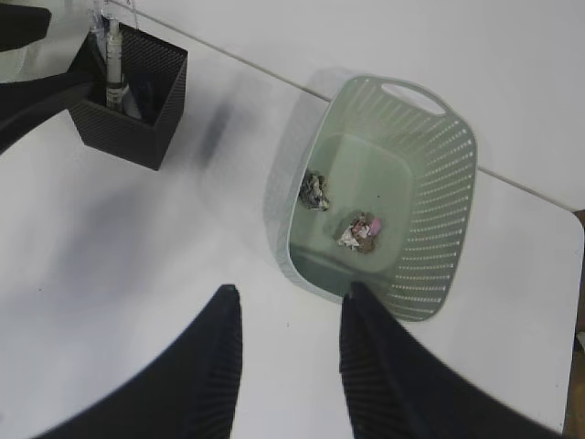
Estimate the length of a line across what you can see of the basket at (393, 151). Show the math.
Physical size ≈ 16.3 cm
Edge pixels: (298, 170), (467, 218)
Size in pixels = √((467 − 298)² + (218 − 170)²) = 176 px
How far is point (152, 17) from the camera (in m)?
0.475
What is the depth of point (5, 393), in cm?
36.0
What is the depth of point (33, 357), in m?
0.371
